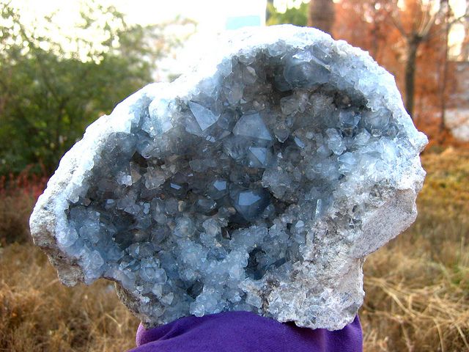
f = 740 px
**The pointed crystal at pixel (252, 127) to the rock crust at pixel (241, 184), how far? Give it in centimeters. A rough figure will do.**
5

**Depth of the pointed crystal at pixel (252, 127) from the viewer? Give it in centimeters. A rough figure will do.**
44

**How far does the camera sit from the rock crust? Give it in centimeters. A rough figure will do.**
47

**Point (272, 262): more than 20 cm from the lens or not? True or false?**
true

